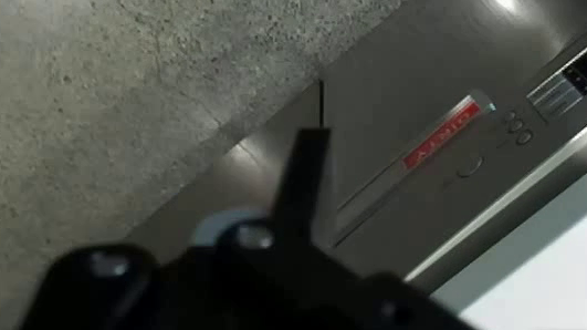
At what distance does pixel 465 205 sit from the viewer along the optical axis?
52.7 centimetres

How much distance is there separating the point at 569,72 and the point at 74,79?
966 mm

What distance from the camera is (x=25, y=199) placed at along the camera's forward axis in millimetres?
1425

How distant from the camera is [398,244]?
0.560 m

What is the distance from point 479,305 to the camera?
483mm

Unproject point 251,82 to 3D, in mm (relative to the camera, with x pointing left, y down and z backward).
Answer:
(66, -135, -1330)

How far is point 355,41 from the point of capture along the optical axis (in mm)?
1290

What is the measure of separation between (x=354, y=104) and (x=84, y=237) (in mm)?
663

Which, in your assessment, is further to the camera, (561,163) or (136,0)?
(136,0)

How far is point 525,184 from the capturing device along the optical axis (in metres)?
0.503

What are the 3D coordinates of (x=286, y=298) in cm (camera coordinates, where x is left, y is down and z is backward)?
(0.1, 1.6, -10.3)

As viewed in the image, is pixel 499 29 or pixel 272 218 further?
pixel 499 29

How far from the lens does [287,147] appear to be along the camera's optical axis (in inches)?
41.10

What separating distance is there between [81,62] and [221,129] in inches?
9.59

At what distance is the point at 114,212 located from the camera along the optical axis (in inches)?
56.08

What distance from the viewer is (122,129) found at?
1.371 metres

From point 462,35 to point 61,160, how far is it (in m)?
0.779

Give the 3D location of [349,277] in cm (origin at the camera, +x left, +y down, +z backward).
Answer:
(-0.7, 1.4, -10.1)

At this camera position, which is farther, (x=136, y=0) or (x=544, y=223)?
(x=136, y=0)

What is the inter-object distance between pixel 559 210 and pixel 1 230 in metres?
1.164

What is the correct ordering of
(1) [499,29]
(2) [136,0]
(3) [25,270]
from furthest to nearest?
(3) [25,270], (2) [136,0], (1) [499,29]

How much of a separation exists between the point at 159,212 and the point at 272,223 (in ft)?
3.892

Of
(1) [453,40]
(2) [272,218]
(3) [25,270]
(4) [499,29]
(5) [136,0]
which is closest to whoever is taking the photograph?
(2) [272,218]
